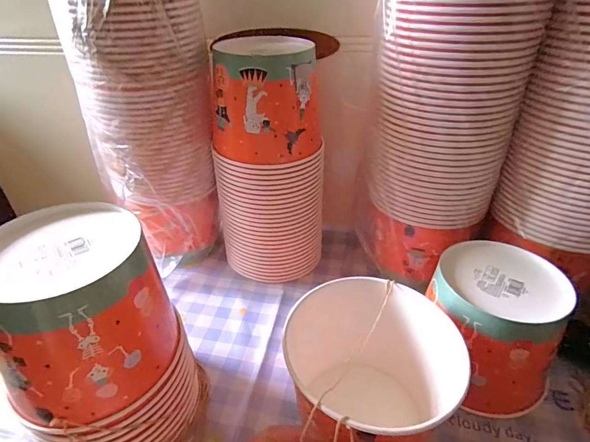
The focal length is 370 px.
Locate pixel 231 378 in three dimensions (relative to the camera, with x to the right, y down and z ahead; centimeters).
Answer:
(-7.9, 19.5, 46.0)

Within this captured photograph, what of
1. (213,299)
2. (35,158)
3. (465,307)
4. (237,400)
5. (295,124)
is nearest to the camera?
(465,307)

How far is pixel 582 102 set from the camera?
0.370 meters

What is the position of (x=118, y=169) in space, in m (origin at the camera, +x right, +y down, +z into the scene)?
(-0.252, -0.074, 0.525)

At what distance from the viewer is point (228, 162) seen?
518mm

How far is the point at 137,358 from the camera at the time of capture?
1.041ft

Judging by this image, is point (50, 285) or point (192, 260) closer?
point (50, 285)

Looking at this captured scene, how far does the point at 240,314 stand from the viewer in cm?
54.6

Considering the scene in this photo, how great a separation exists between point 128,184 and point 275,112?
0.762 feet

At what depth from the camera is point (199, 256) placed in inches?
24.85

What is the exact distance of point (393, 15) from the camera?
407mm

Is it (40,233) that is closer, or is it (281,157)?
(40,233)

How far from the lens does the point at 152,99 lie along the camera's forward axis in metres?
0.454

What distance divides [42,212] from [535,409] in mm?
557

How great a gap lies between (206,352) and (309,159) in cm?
29.9

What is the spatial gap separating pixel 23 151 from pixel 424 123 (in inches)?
42.69

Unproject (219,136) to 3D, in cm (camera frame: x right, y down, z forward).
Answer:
(-10.4, -11.7, 50.8)

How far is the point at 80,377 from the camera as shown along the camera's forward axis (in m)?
0.290

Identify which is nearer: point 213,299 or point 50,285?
point 50,285

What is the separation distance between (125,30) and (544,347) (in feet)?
1.826

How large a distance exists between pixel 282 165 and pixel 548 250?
1.169ft

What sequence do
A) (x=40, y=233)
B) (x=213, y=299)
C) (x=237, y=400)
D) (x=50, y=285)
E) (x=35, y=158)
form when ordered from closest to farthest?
(x=50, y=285), (x=40, y=233), (x=237, y=400), (x=213, y=299), (x=35, y=158)

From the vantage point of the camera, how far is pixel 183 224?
0.571 metres
